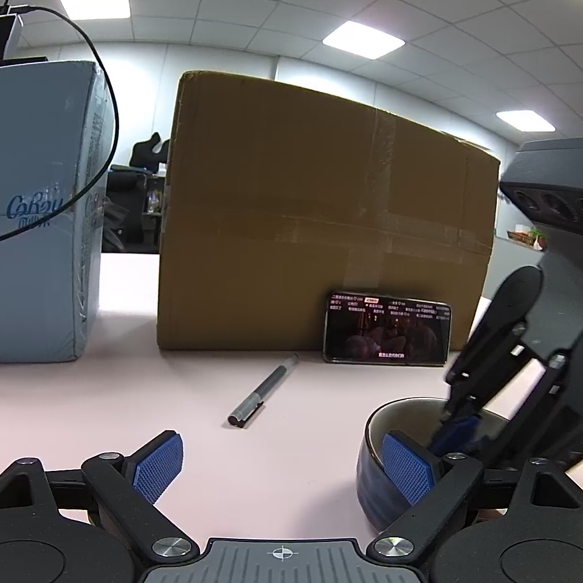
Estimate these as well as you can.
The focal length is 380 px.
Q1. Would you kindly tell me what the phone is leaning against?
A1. The phone is leaning against the large brown cardboard box.

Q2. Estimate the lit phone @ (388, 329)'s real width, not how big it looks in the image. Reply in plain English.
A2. About 75 millimetres.

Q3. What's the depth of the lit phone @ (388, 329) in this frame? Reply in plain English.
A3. Roughly 407 millimetres.

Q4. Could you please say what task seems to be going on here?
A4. Two robot grippers seem to be handling a bowl-like cup on a table.

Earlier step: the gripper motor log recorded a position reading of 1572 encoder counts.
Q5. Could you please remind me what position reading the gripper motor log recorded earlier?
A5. 1572 encoder counts

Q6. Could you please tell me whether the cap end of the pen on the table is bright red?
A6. No, it's black and grey.

